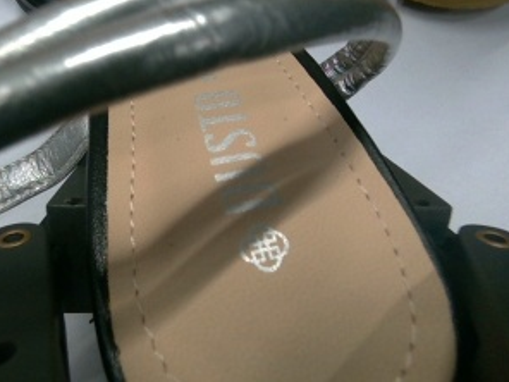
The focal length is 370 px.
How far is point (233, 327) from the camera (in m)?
0.05
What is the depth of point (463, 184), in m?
0.12
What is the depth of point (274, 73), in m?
0.07
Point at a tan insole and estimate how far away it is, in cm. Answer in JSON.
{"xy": [275, 283], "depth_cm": 4.9}
